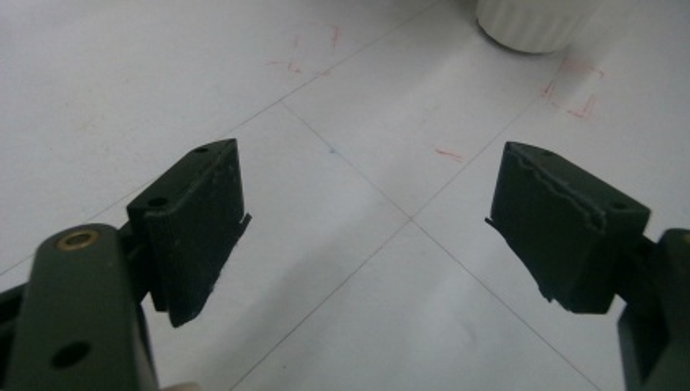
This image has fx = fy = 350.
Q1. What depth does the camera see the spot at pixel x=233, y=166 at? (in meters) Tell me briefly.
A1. The spot at pixel x=233, y=166 sits 0.101 meters from the camera.

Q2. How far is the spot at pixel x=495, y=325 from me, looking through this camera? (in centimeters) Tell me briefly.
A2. The spot at pixel x=495, y=325 is at a depth of 13.8 centimeters.

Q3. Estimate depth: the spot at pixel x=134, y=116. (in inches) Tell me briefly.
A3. The spot at pixel x=134, y=116 sits 6.9 inches from the camera.

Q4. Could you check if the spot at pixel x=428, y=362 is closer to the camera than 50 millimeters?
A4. nope

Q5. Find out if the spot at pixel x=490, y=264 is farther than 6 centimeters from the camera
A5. yep

